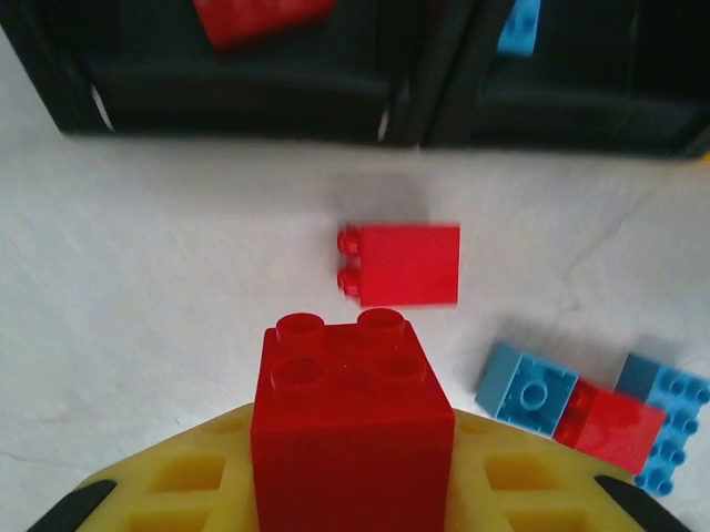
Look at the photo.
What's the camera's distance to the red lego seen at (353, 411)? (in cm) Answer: Maybe 6.6 centimeters.
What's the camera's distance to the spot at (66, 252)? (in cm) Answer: Maybe 17.1 centimeters.
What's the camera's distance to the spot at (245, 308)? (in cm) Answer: Maybe 18.5 centimeters.
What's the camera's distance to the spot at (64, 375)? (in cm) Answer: Maybe 17.6 centimeters.
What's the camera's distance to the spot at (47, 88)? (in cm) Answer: Maybe 12.4 centimeters.
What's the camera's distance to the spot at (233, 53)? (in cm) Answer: Maybe 16.8 centimeters.
